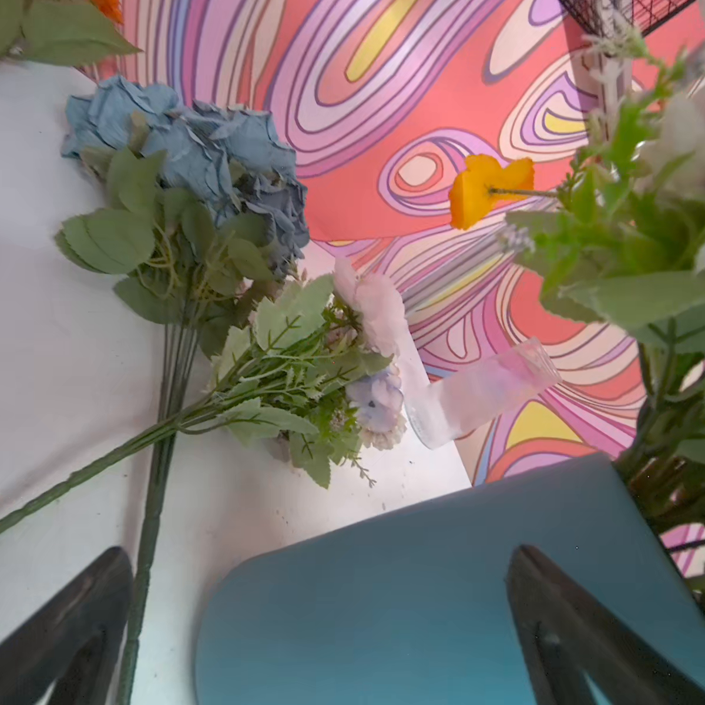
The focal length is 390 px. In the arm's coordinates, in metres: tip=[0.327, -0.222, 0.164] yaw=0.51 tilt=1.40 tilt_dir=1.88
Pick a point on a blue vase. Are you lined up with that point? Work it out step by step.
Blue vase: pixel (369, 615)
Spot straight below the gripper: (30, 680)
Error right in the image ~ 0.073 m
Error up in the image ~ 0.014 m
Image right, in the arm's axes = (cos(yaw), sin(yaw)) = (cos(0.51), sin(0.51)) = (0.873, 0.488)
Image up, in the arm's axes = (-sin(yaw), cos(yaw)) = (-0.488, 0.873)
Move = error right * image right + error up * image up = 0.073 * (0.873, 0.488) + 0.014 * (-0.488, 0.873) = (0.057, 0.048) m
Goal = tip + move = (0.327, -0.222) + (0.057, 0.048) = (0.384, -0.174) m
Length of the move = sqrt(0.057**2 + 0.048**2) = 0.075 m
Lined up (within 0.02 m)? 0.075 >= 0.02, so no
